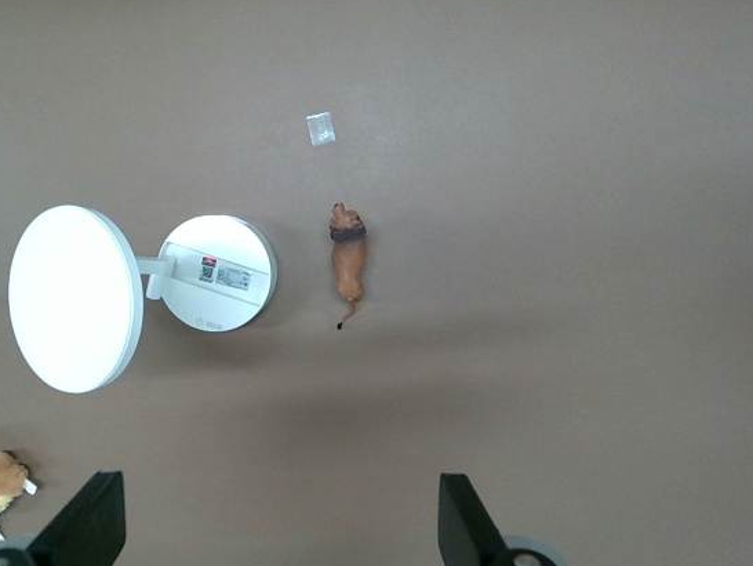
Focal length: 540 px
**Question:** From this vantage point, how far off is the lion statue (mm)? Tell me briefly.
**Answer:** Looks like 506 millimeters.

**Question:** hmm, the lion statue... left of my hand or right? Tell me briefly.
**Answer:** Right!

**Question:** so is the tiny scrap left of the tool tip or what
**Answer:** No.

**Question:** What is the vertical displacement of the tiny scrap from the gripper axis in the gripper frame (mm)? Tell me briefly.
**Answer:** Go 185 millimeters up.

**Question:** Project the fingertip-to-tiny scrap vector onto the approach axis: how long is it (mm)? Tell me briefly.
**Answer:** 395 millimeters from the fingertips.

